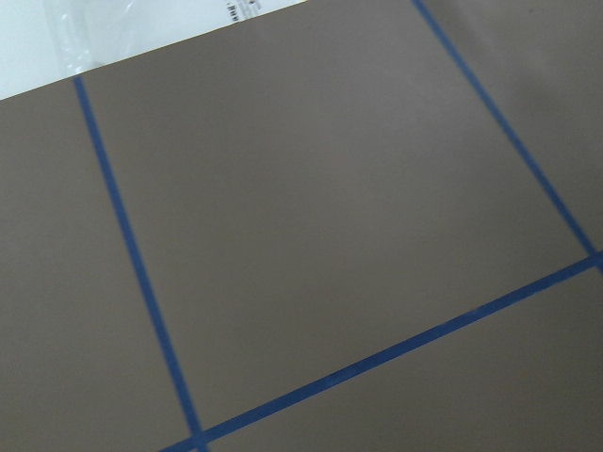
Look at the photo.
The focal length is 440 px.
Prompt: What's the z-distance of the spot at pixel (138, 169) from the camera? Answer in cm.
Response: Approx. 44.5 centimeters

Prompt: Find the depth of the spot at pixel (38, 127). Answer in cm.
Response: Approx. 46.1 centimeters

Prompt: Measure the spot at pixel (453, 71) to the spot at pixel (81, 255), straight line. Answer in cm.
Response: Approx. 43.2 centimeters

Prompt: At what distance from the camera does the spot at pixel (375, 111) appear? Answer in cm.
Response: Approx. 46.8 centimeters

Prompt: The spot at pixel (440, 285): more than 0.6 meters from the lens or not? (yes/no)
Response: No

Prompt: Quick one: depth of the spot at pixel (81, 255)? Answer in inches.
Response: Approx. 16.3 inches

